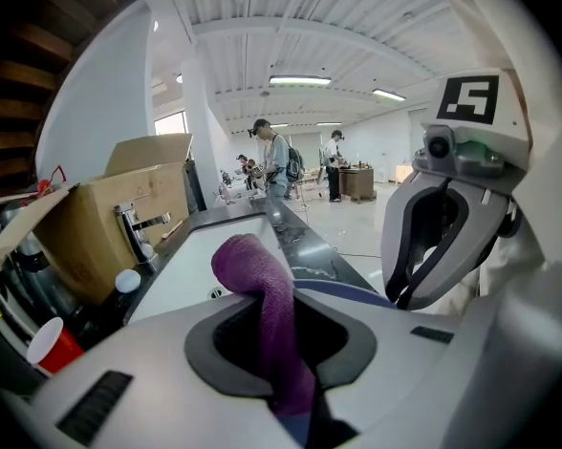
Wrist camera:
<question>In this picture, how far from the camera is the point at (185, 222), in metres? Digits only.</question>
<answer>0.615</answer>
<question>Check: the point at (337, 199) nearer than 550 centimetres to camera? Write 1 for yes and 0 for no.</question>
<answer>1</answer>
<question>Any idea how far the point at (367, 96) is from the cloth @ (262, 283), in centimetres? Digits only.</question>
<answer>510.4</answer>
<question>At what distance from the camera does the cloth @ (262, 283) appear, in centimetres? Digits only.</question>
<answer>9.1</answer>
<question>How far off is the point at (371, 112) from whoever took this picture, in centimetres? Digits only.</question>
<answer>363.1</answer>
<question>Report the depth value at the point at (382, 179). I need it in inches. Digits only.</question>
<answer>165.4</answer>
